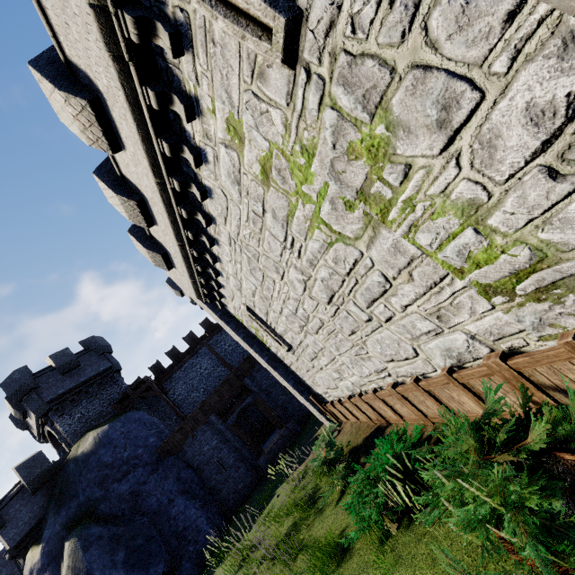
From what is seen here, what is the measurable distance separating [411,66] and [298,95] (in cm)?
136

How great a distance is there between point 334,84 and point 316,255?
111 inches

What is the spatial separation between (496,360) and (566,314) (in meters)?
1.05

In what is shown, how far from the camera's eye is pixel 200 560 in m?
13.7

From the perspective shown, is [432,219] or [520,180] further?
[432,219]

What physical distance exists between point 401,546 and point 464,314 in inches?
149

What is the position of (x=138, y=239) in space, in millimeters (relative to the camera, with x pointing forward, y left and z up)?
(11430, 5911, 1911)

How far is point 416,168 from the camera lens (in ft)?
9.89

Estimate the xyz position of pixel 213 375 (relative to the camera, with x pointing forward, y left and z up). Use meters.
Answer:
(26.31, 6.78, -8.02)

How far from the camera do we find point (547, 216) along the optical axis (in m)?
2.51

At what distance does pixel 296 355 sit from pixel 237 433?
33.7ft

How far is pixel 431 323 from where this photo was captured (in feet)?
14.7

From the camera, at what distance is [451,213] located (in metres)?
3.08

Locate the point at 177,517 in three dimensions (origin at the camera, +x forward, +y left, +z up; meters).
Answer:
(14.92, 5.71, -11.96)

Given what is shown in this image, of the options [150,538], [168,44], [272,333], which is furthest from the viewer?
[150,538]

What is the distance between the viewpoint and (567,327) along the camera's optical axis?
3041mm

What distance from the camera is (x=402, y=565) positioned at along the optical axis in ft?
13.8

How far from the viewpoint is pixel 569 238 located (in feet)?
8.25

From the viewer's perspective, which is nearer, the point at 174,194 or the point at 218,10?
the point at 218,10

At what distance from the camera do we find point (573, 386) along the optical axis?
10.8ft

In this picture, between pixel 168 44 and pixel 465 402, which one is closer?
pixel 168 44

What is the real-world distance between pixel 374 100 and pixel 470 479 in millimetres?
3627

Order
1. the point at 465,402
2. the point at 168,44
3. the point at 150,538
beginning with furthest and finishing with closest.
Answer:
the point at 150,538
the point at 465,402
the point at 168,44
